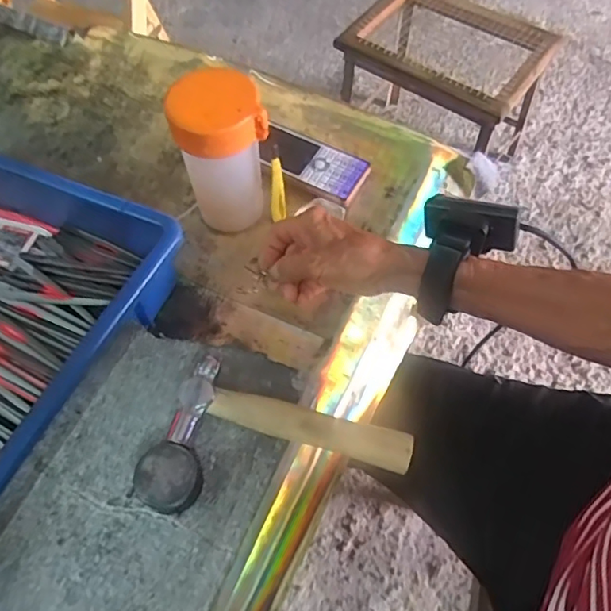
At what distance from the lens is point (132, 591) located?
1.027 ft

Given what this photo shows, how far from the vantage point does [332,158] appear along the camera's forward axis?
20.90 inches

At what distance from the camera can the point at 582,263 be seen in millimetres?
1140

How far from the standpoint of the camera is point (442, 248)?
1.279 ft

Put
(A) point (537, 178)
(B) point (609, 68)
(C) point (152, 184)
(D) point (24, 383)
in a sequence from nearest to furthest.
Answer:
(D) point (24, 383) < (C) point (152, 184) < (A) point (537, 178) < (B) point (609, 68)

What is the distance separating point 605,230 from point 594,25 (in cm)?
72.1

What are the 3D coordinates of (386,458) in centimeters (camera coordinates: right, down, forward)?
(5.0, 9.4, 33.8)

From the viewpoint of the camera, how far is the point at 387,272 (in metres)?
0.402

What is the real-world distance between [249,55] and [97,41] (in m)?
0.889

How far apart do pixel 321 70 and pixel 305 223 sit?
45.00 inches

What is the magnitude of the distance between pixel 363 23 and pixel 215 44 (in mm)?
599

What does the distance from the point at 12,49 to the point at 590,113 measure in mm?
1263

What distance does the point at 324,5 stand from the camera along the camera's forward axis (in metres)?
1.562

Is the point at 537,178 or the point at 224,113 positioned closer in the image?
the point at 224,113

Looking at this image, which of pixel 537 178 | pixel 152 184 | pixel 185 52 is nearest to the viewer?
pixel 152 184

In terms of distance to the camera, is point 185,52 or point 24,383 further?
point 185,52

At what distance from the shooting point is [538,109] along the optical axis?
4.432 feet

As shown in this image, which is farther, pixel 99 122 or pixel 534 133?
pixel 534 133

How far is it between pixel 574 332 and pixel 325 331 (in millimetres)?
188

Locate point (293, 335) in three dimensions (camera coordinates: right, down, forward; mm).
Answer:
(-10, 25, 458)

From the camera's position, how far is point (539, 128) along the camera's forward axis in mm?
1322

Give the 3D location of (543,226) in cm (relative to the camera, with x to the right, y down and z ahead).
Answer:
(51.7, -17.2, 120.0)

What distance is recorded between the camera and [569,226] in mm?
1180
